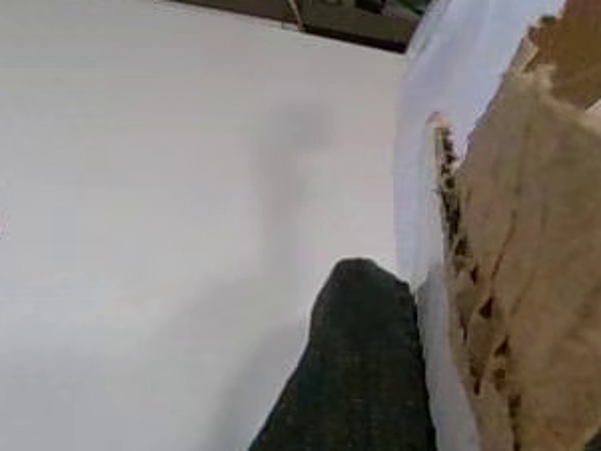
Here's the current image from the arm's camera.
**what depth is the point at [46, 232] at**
12.7 in

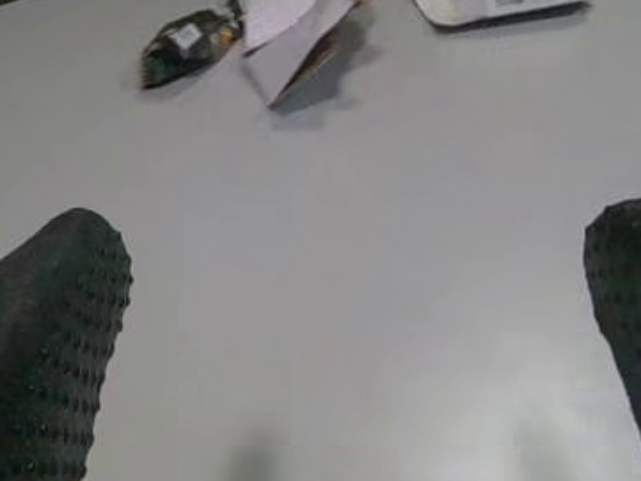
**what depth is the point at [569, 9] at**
19.1 in

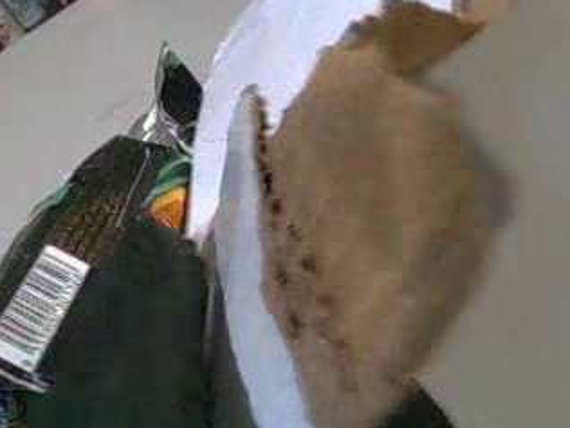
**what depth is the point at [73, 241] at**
5.6 in

